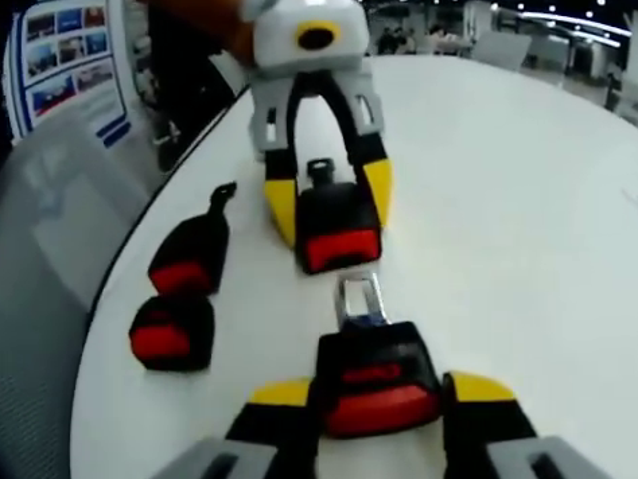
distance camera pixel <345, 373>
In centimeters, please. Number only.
10.0
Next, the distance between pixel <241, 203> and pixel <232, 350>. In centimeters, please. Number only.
15.7
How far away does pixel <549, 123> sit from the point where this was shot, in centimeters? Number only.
36.2
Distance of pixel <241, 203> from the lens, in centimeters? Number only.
27.0
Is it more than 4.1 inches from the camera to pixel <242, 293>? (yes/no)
yes
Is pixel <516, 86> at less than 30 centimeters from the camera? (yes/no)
no
